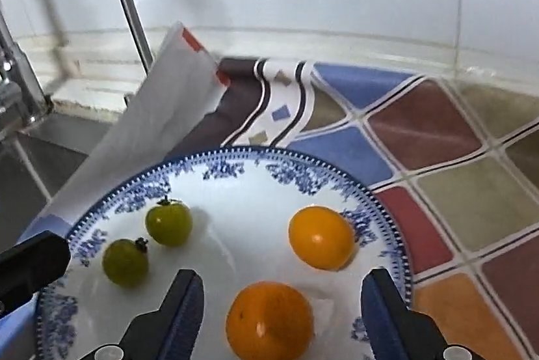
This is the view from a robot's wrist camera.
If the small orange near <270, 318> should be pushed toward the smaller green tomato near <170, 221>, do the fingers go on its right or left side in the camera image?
right

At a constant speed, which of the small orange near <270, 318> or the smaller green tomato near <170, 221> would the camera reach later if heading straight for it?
the smaller green tomato

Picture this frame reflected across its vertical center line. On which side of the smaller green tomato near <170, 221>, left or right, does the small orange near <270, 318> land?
left

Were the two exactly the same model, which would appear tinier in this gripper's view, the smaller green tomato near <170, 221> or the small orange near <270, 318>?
the smaller green tomato

